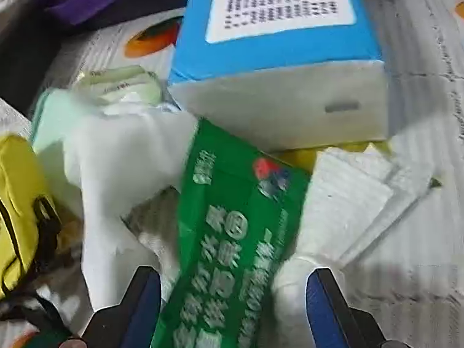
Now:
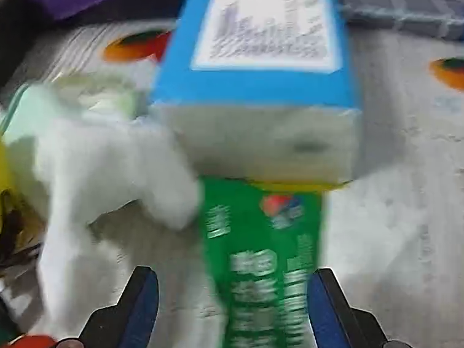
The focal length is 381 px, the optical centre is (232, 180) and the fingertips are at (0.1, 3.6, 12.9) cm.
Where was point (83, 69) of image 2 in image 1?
[107, 68]
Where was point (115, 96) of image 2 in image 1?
[140, 87]
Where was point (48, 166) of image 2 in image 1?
[76, 166]
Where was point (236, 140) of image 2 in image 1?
[263, 110]
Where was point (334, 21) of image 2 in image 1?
out of view
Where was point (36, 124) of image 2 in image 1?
[62, 128]
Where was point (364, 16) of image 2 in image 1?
out of view
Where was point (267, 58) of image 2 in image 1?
[282, 21]
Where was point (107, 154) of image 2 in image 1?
[132, 144]
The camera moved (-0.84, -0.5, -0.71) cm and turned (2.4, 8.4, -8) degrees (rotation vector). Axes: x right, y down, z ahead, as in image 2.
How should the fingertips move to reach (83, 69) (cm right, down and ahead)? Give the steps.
Match in image 1: (107, 68)
Lens distortion: too large to triangulate
Depth ≈ 27.0 cm
Right of the camera ≈ -11.5 cm
Down from the camera ≈ -8.6 cm
From the fingertips = (right, down, depth) − fingertips = (-11.5, -8.6, 27.0) − (0.1, 3.6, 12.9) = (-11.6, -12.2, 14.1) cm
Between the fingers? no
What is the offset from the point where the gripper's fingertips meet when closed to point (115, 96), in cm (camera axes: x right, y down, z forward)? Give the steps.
Match in image 1: (140, 87)
Lens distortion: too large to triangulate
Depth ≈ 20.8 cm
Right of the camera ≈ -6.7 cm
Down from the camera ≈ -4.8 cm
From the fingertips = (right, down, depth) − fingertips = (-6.7, -4.8, 20.8) − (0.1, 3.6, 12.9) = (-6.8, -8.4, 7.9) cm
Between the fingers? no
